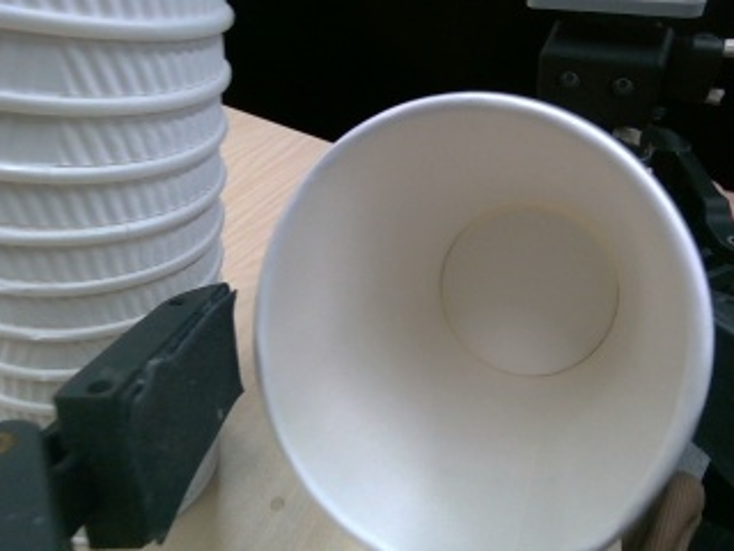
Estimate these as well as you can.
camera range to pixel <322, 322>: 111 mm
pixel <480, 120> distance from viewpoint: 85 mm
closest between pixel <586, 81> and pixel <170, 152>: Pixel <170, 152>
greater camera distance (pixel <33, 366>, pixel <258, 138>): Pixel <258, 138>
